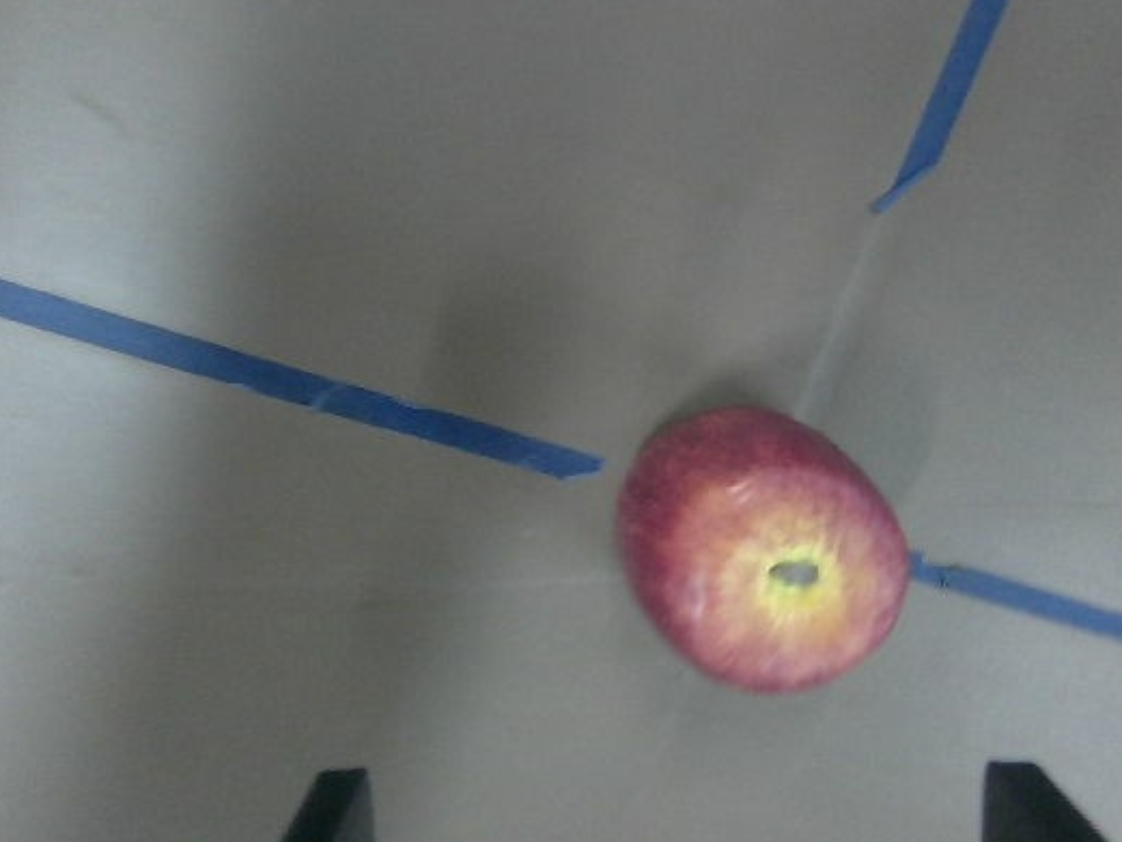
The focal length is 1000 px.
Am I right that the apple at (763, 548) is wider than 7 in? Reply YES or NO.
NO.

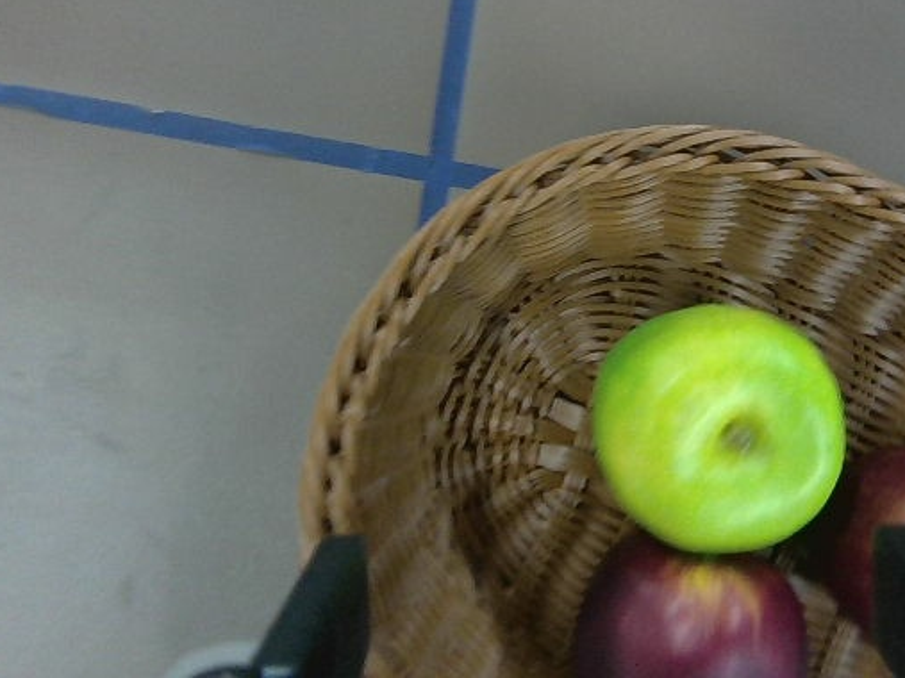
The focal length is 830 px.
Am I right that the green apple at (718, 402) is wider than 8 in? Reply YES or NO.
NO.

